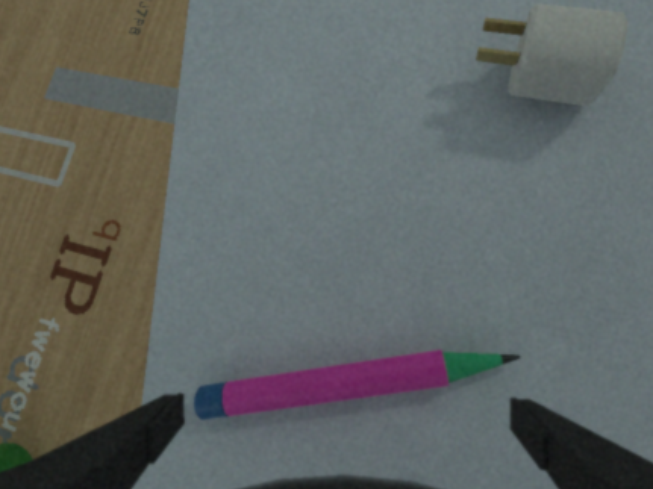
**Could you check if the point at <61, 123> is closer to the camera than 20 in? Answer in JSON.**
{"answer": true}

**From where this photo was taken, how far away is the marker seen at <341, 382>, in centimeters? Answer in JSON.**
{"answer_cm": 16.8}

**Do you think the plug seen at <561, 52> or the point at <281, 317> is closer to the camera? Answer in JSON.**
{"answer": "plug seen at <561, 52>"}

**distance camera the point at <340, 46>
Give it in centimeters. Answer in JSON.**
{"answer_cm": 20.4}

